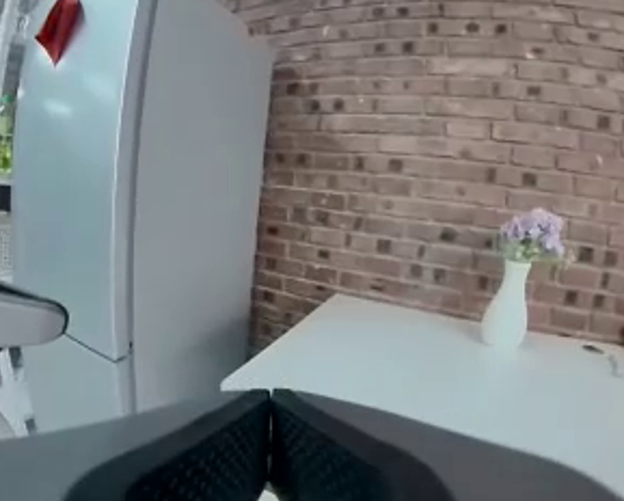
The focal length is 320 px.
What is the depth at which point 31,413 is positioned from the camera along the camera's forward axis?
2.746 ft

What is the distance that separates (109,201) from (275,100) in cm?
70.1

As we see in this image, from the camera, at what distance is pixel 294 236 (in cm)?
105.1

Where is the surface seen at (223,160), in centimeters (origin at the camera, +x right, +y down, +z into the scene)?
(-22.5, -23.0, 79.7)

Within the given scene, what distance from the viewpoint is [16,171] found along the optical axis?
2.119 ft

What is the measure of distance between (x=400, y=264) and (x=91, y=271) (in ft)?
2.567

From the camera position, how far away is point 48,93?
1.819 feet

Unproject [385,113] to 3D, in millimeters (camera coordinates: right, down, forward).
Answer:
(218, -394, 899)

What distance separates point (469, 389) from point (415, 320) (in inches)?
12.74

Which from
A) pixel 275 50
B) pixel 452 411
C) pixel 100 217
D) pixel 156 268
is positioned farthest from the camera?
pixel 275 50

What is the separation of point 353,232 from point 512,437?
2.222 ft

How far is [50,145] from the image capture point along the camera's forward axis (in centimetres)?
56.3

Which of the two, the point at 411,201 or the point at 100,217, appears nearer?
the point at 100,217

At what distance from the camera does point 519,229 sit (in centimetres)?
64.9

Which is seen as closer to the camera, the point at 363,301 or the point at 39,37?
the point at 39,37

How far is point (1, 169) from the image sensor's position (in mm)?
685

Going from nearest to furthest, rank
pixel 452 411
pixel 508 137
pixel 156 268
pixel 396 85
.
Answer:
pixel 452 411, pixel 156 268, pixel 508 137, pixel 396 85

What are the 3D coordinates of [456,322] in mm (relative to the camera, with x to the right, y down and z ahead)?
(394, 198, 860)

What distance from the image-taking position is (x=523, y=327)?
0.682 meters

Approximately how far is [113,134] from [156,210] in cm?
17.5

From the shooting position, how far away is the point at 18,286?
69.8 cm

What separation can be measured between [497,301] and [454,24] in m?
0.756

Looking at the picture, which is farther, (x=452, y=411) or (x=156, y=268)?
(x=156, y=268)
